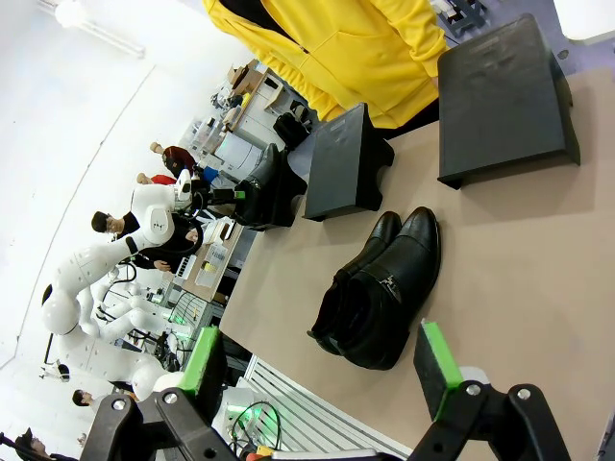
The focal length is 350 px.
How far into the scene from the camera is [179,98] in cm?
564.5

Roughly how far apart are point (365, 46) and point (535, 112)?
0.509 m

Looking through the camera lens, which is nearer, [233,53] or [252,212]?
[252,212]

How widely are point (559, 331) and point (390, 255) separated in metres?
0.273

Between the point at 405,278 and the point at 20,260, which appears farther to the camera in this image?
the point at 20,260

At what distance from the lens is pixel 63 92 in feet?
14.380

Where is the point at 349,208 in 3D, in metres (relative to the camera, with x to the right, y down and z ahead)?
(0.086, -0.059, 0.723)

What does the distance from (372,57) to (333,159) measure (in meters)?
0.280

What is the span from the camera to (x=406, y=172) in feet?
2.244

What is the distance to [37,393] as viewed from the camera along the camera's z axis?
11.760 ft

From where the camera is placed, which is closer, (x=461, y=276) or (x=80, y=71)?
(x=461, y=276)

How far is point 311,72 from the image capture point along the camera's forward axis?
84.1 centimetres

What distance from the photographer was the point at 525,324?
347 millimetres

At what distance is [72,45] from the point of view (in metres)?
4.434

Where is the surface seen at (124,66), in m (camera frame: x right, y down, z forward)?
(-3.250, -3.016, 5.036)

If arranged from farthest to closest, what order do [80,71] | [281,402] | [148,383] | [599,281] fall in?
[80,71]
[281,402]
[148,383]
[599,281]

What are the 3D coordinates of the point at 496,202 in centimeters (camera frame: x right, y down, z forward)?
(27.8, -5.2, 46.1)

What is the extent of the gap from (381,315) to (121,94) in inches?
243.42

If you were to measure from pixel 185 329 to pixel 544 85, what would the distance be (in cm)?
229.3

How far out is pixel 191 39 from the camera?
499.8 centimetres

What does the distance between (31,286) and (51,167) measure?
1839mm

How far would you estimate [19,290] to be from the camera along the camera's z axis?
3.767 meters

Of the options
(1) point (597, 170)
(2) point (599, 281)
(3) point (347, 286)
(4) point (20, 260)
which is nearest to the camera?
(2) point (599, 281)
